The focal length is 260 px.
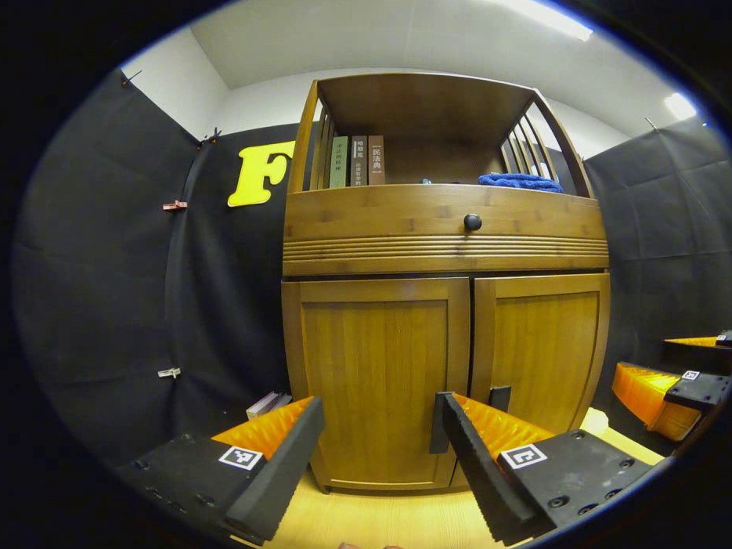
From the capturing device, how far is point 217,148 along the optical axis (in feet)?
2.845

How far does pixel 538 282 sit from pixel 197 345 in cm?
106.3

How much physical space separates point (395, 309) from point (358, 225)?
150 millimetres

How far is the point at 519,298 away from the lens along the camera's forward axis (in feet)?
1.045

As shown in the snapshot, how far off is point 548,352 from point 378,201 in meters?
0.387

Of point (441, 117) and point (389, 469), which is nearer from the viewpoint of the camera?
point (389, 469)

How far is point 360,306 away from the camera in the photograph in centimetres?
35.9

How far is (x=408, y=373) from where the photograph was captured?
0.347 m

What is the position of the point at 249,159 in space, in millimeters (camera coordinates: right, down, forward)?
(-491, -542, 860)

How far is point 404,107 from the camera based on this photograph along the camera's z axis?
57.5 centimetres

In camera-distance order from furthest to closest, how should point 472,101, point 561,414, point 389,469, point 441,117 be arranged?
point 441,117 → point 472,101 → point 389,469 → point 561,414

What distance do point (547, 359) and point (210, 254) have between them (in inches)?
41.02

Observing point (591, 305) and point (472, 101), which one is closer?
point (591, 305)

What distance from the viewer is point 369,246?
35.8 cm

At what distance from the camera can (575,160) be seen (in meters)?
0.308

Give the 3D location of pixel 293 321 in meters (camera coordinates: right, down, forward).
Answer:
(-0.110, 0.080, 0.363)

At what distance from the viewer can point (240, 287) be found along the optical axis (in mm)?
808

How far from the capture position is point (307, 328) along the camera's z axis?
14.38 inches

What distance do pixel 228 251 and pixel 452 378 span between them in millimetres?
841

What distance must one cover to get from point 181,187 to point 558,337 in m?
1.322

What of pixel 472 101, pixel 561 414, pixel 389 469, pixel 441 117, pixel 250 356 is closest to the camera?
pixel 561 414

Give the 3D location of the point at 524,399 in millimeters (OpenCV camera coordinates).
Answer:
(260, 234, 304)
